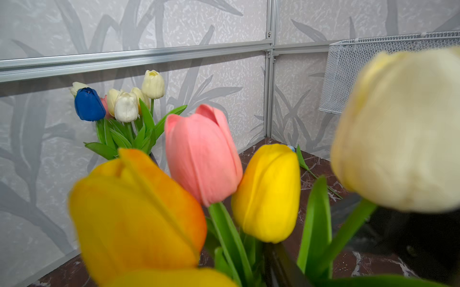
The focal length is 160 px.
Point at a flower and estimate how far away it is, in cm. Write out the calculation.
Pixel: (202, 153)
Edges: (169, 167), (234, 145)
Size in pixels = sqrt((234 - 169)^2 + (167 - 145)^2) = 69 px
Real size: about 3.3 cm
Distance = focal length * real size / size in pixels = 160 * 3.3 / 69 = 7.7 cm
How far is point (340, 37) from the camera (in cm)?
51.3
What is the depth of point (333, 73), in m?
0.525
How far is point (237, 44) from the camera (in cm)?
53.8
